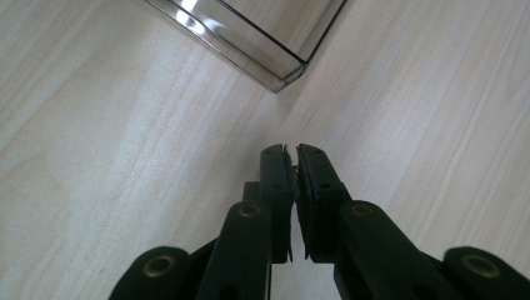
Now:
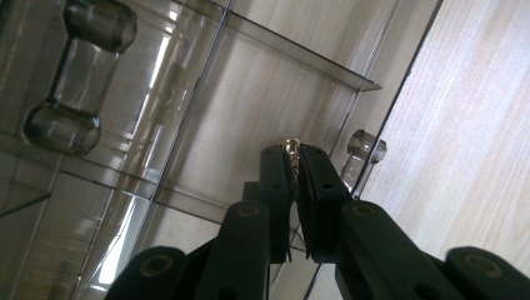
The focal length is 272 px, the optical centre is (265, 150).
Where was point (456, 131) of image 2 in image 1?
out of view
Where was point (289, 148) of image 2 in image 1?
moved
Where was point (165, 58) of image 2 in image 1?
out of view
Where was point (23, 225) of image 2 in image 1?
out of view
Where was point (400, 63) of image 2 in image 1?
out of view
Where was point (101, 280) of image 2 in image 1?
out of view
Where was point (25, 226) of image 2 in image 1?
out of view
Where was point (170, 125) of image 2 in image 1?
out of view
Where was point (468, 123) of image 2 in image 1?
out of view
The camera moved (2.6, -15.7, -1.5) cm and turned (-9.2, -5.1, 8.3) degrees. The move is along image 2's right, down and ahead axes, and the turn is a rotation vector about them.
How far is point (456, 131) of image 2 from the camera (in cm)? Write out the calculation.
In image 1: out of view, so can't triangulate
Estimated depth ≈ 13.1 cm
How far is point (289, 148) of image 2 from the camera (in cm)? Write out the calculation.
In image 1: it moved, so can't triangulate
Estimated depth ≈ 11.8 cm
